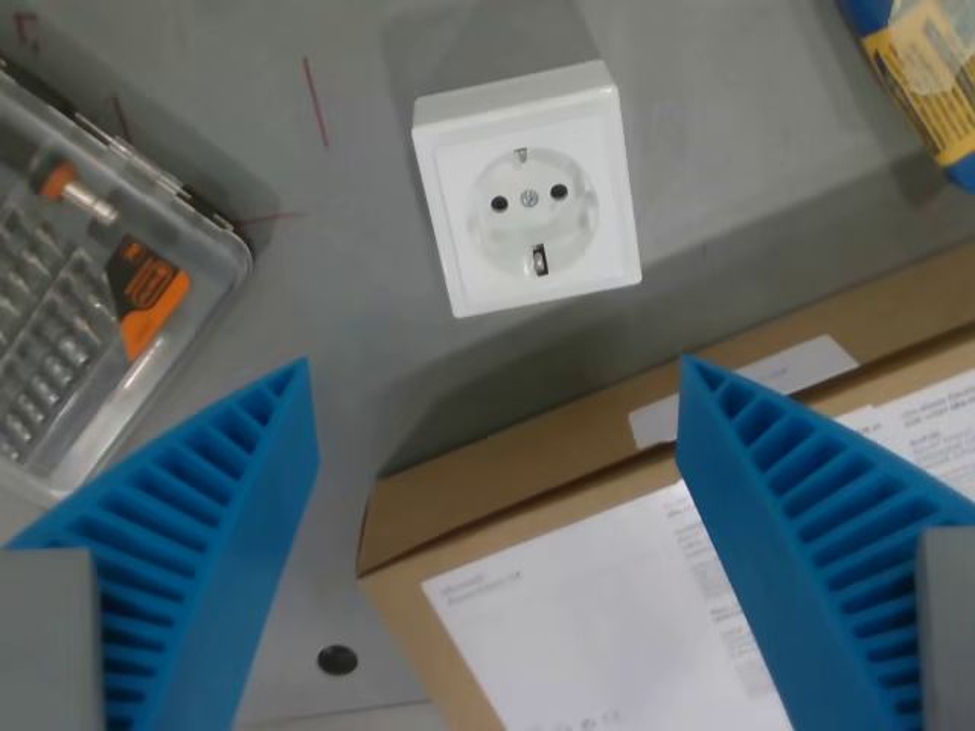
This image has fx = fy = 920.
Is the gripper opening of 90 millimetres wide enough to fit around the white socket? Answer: Yes.
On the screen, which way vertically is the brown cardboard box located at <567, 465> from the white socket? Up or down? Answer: down
